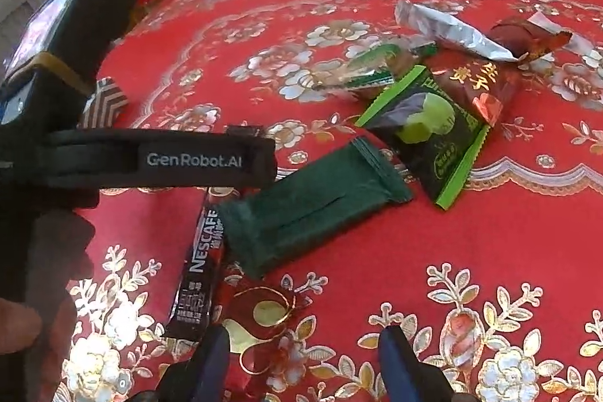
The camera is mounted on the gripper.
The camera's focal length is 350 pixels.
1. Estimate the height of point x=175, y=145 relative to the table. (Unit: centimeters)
Its height is 8.8 centimeters.
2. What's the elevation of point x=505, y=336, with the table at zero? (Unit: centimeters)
Its height is 0.0 centimeters.
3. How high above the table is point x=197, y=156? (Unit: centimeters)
Its height is 8.0 centimeters.
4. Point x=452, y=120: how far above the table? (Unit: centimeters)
It's 2.9 centimeters up.
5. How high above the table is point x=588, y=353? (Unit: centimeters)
It's 0.0 centimeters up.
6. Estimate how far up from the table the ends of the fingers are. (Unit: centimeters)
The drop is 2.6 centimeters.
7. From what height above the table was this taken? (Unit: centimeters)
The camera is at 15.2 centimeters.
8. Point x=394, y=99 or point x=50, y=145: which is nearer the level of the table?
Point x=394, y=99 is lower.
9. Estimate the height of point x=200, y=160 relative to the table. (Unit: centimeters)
Its height is 7.9 centimeters.
